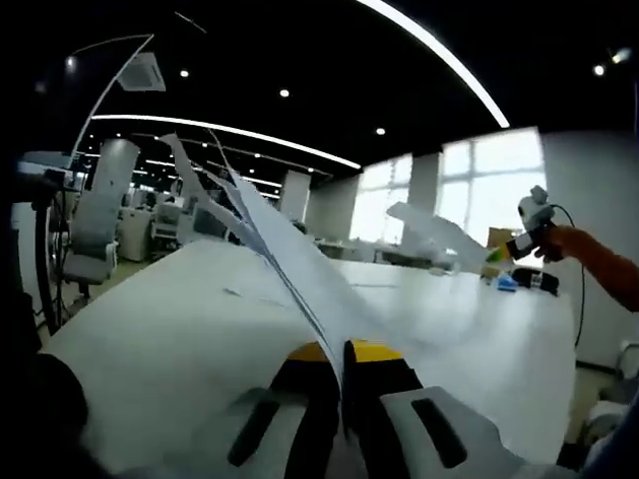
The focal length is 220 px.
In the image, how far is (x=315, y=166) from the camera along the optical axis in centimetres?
586.1

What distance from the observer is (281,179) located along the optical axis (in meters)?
6.30

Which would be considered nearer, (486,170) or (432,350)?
(432,350)

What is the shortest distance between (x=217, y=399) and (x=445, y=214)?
3256 millimetres

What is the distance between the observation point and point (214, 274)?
0.42 m

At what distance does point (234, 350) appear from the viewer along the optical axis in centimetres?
17.4

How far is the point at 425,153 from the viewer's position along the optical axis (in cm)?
316.1

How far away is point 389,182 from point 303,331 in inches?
167.61

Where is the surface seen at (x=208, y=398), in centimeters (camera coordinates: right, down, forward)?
(-8.0, 10.8, 10.2)

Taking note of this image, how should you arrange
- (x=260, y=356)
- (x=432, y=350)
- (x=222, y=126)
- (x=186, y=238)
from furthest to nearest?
(x=222, y=126)
(x=186, y=238)
(x=432, y=350)
(x=260, y=356)

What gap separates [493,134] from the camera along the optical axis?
1959 mm

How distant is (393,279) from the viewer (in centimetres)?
77.9

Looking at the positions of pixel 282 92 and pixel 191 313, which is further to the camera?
pixel 282 92

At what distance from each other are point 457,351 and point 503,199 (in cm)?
271.6

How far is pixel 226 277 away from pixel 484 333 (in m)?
0.52

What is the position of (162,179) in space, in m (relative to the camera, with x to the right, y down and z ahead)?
(-4.833, -1.789, 4.994)

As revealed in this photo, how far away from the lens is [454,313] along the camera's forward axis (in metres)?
0.39

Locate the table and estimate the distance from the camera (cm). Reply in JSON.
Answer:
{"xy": [179, 340], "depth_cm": 15.8}
